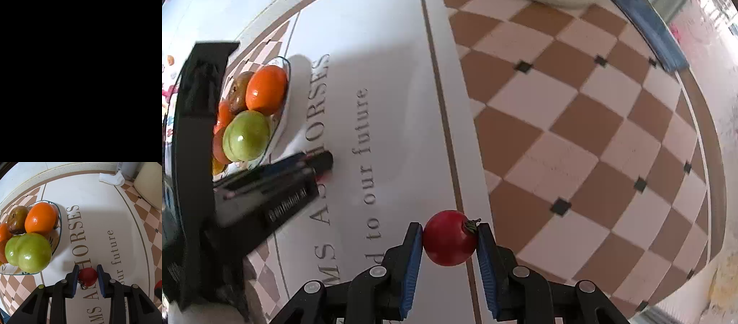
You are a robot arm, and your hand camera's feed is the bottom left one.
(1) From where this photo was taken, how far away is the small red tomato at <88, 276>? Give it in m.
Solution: 0.100 m
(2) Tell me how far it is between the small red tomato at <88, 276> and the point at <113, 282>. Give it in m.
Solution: 0.040 m
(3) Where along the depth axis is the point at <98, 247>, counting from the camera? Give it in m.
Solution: 0.136 m
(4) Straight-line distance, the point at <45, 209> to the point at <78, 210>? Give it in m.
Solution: 0.083 m
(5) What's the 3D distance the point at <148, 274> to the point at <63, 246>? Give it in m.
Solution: 0.199 m
